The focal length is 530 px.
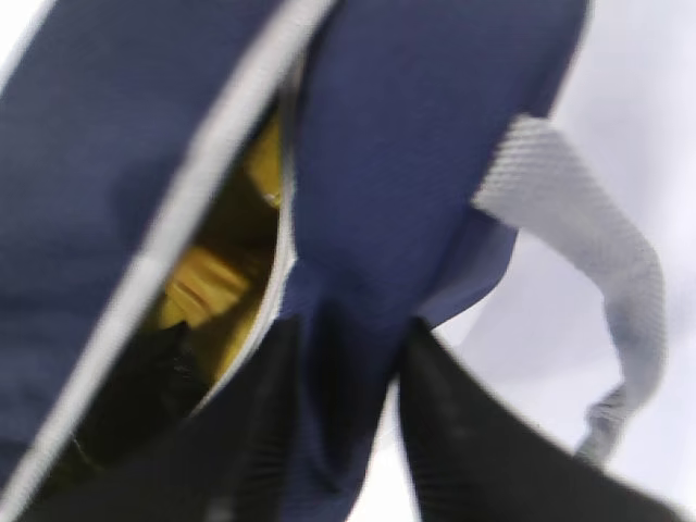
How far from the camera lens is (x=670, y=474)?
305 mm

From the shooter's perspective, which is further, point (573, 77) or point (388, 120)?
point (573, 77)

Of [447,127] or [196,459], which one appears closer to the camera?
[196,459]

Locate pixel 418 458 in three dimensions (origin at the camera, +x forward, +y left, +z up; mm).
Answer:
(98, -12, -40)

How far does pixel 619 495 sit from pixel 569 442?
28.3 centimetres

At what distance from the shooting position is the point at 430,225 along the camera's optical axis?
10.9 cm

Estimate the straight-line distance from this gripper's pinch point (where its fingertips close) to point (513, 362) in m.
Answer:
0.22

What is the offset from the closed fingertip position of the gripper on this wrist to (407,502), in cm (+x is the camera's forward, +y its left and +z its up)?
(19.8, -3.5, -13.0)

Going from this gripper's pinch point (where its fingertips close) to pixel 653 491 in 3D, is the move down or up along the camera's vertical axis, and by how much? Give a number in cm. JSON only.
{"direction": "down", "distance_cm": 11.7}

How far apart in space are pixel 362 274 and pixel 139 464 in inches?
2.21

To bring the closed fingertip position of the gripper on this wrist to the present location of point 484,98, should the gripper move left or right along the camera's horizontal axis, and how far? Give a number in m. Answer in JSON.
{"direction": "right", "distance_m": 0.029}

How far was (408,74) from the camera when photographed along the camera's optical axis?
0.360 ft

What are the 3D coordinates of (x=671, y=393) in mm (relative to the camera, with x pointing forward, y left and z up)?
(306, -182, -86)

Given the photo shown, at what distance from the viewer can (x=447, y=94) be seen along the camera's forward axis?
11.0 cm

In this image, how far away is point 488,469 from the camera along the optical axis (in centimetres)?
6.6

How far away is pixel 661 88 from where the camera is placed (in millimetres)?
307

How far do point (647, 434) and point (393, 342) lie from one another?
10.55 inches

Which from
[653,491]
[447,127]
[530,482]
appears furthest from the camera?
[653,491]

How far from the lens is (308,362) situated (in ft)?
0.39

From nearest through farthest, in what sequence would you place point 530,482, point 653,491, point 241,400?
1. point 530,482
2. point 241,400
3. point 653,491

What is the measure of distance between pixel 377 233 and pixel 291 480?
0.06m

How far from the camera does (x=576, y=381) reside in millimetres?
310

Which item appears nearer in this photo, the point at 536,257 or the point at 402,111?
the point at 402,111

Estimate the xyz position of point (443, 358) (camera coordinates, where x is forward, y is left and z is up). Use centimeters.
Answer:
(9.7, -1.7, -2.1)

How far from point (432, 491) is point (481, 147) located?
0.215ft

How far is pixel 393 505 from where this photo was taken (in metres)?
0.32
